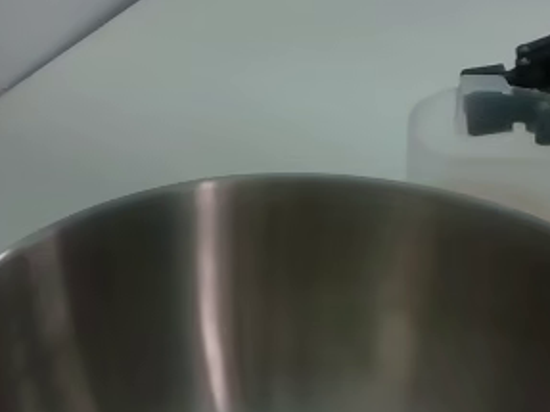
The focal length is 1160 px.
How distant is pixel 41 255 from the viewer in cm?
34.2

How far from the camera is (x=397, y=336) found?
385mm

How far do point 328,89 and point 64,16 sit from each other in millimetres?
158

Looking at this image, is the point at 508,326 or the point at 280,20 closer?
the point at 508,326

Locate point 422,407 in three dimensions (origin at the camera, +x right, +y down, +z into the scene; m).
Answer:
(0.048, 0.065, 0.383)

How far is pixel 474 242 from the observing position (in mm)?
371

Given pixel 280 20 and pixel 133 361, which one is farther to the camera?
pixel 280 20

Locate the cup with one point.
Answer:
[499,158]

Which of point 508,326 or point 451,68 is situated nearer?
point 508,326

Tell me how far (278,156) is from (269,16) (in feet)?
0.57

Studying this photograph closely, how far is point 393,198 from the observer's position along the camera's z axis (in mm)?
378

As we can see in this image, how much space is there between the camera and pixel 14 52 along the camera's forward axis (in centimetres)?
62.4

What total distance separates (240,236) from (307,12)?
0.37 m

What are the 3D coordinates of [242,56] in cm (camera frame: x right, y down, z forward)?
(-1.9, -8.6, 67.2)

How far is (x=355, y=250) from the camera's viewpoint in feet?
1.26

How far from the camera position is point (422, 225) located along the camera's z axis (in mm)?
377

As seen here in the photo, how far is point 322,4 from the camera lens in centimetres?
73.9

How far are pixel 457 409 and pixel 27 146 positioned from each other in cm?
28.4
